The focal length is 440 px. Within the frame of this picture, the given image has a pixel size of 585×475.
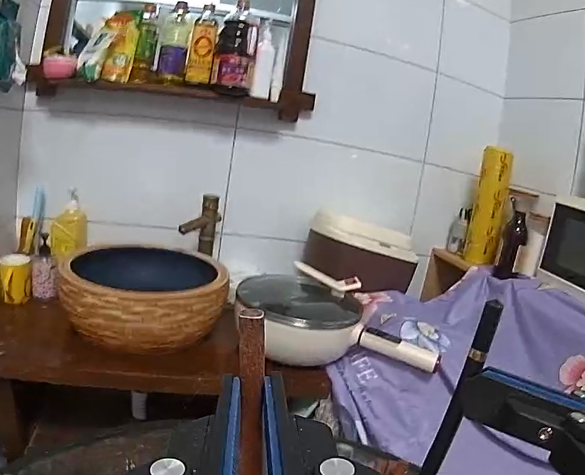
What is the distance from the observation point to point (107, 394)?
105.2 centimetres

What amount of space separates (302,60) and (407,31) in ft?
1.244

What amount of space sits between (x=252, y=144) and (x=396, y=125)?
0.445 m

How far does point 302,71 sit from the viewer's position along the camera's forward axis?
1.134m

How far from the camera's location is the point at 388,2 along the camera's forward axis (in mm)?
1184

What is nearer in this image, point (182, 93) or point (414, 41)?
point (182, 93)

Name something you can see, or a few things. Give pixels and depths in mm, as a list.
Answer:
- brown chopstick (253,434): 109 mm

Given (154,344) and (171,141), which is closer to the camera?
(154,344)

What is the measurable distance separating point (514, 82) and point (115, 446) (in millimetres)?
1525

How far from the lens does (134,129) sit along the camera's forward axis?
108.6cm

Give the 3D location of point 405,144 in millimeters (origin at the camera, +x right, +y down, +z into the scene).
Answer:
(349, -290, 1302)

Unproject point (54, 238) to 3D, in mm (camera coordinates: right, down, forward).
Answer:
(-611, -5, 1011)

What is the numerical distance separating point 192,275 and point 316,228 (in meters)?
0.341

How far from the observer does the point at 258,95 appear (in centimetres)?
107.6

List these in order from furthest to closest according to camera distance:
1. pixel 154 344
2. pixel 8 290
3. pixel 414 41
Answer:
pixel 414 41
pixel 8 290
pixel 154 344

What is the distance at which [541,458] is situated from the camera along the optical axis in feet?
2.239

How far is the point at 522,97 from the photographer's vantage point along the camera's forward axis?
1.265 m

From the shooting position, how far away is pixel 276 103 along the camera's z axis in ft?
3.598
